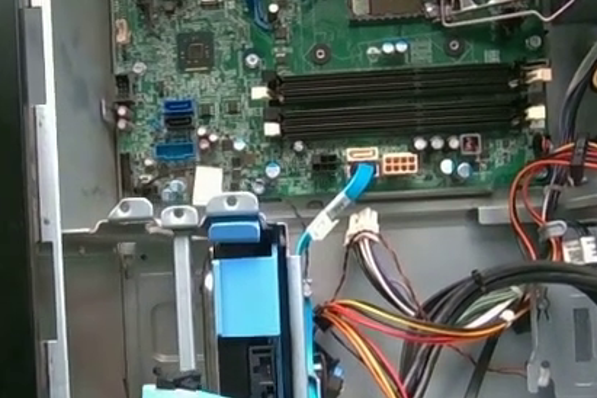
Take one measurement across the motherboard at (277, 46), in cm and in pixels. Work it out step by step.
True size ≈ 25.0 cm
Endpoints: (115, 49), (544, 43)
Size in pixels = sqrt((544 - 115)^2 + (49 - 43)^2) = 429 px
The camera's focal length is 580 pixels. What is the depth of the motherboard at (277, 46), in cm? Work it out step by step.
Distance from the camera = focal length * true size / size in pixels = 580 * 25.0 / 429 = 33.8 cm
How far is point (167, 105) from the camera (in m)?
0.34
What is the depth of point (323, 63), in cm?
33.5
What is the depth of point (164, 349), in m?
0.36
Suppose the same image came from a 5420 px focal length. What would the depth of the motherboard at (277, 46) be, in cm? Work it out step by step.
Distance from the camera = focal length * true size / size in pixels = 5420 * 25.0 / 429 = 315.9 cm
